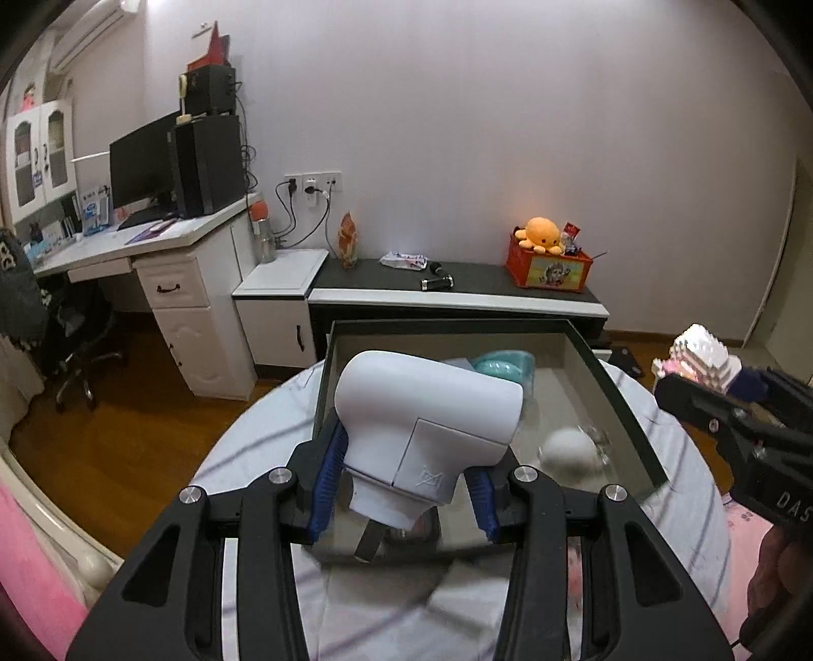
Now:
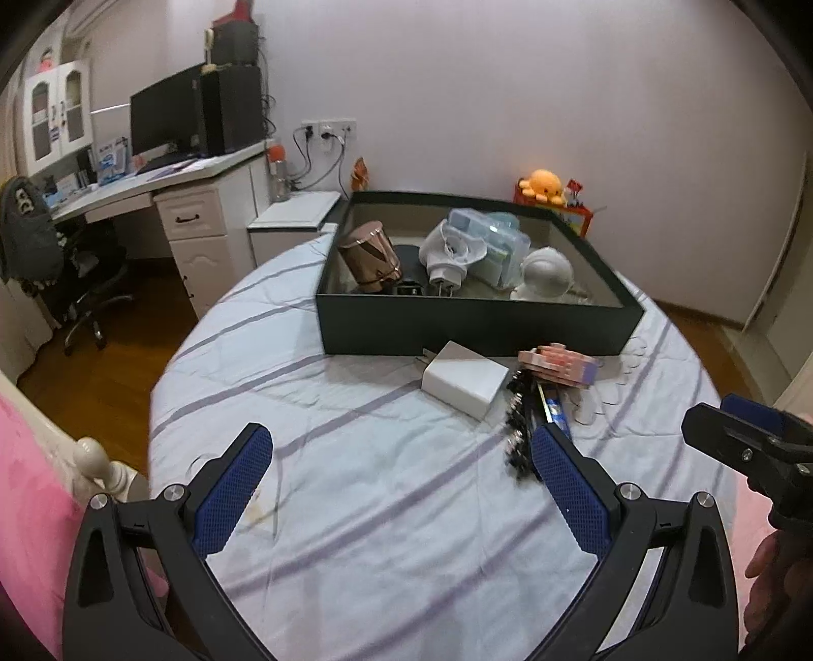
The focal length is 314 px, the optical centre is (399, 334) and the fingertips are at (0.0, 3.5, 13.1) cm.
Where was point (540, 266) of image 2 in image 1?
[561, 456]
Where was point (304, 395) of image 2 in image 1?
[308, 615]
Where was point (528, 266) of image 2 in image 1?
[549, 454]
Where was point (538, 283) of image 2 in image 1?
[557, 474]
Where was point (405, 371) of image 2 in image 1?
[408, 588]
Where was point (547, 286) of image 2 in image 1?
[568, 473]
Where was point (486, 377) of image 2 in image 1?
[492, 594]
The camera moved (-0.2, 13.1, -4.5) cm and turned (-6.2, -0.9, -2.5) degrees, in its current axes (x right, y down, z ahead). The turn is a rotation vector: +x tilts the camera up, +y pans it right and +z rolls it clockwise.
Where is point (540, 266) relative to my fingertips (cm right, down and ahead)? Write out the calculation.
In image 1: (561, 456)
Lens distortion: too large to triangulate
Depth by eye ≈ 24.3 cm
Right of the camera ≈ 12.1 cm
Down from the camera ≈ -5.8 cm
Offset = (right, down, depth) − fingertips = (12.1, -5.8, 24.3) − (0.0, 3.5, 13.1) = (12.1, -9.3, 11.2) cm
Between the fingers? no
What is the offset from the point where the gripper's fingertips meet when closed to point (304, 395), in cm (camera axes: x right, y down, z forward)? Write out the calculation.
In image 1: (308, 615)
Lens distortion: too large to triangulate
Depth by eye ≈ 20.7 cm
Right of the camera ≈ -6.5 cm
Down from the camera ≈ 4.2 cm
Offset = (right, down, depth) − fingertips = (-6.5, 4.2, 20.7) − (0.0, 3.5, 13.1) = (-6.5, 0.7, 7.6) cm
Between the fingers? no
